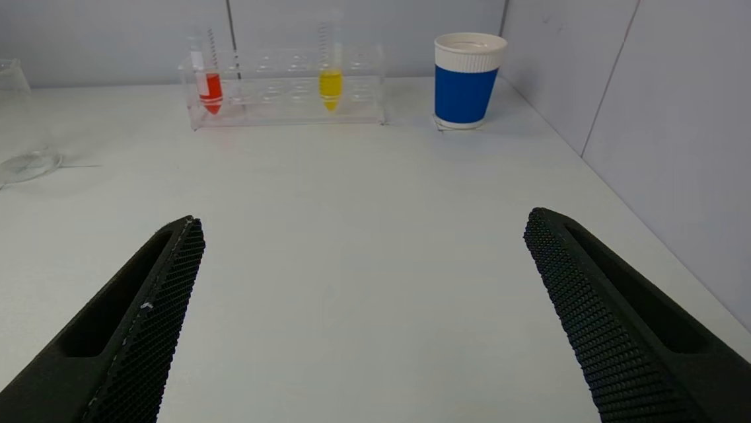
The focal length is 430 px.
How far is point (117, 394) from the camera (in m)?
0.073
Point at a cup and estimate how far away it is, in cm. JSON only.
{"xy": [467, 51], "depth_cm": 44.0}
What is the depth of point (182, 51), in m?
0.650
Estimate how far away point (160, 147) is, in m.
0.493
